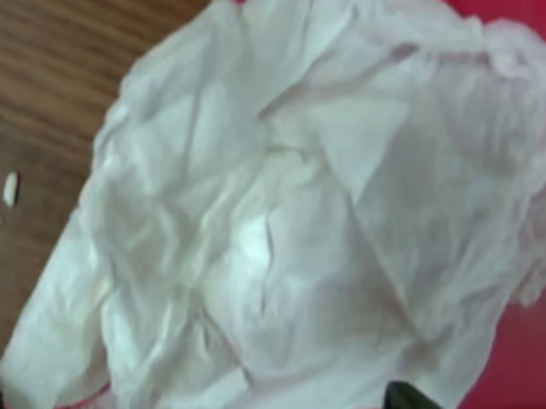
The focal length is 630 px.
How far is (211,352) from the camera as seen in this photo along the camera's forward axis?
0.108 metres

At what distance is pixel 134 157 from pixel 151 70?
0.048 feet

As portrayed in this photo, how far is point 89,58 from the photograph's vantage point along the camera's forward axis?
0.107m

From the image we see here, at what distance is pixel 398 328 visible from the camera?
0.378 ft

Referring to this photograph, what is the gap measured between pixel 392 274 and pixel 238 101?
0.132ft

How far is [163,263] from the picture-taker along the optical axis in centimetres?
10.4

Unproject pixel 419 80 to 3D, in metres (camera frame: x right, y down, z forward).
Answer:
(0.024, -0.021, 0.109)

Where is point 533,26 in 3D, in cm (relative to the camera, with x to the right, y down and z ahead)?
(4.5, -3.1, 11.6)

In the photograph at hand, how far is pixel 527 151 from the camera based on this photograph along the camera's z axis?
4.58 inches

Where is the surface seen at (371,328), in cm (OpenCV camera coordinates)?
(1.7, 2.2, 11.3)

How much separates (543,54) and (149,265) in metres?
0.077

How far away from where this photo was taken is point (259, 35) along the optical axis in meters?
0.102

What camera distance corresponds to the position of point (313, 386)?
114 millimetres

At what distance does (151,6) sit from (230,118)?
25mm

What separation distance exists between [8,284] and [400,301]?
0.074m

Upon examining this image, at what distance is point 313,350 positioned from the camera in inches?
4.36

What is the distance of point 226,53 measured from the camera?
10.1 centimetres
